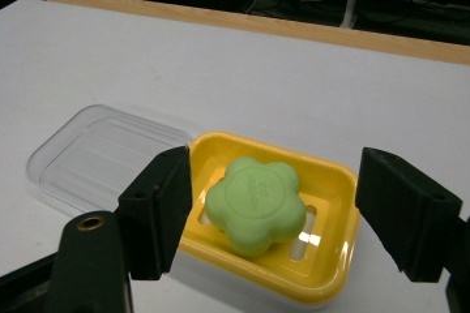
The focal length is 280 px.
Can I get the width of the green flower-shaped soap?
Options: 98 millimeters | 60 millimeters
60 millimeters
whats closer to the camera the green flower-shaped soap or the yellow soap dish
Options: the green flower-shaped soap | the yellow soap dish
the green flower-shaped soap
How far is the green flower-shaped soap at (255, 206) from the yellow soap dish at (338, 189)?
Options: 35 millimeters | 67 millimeters
67 millimeters
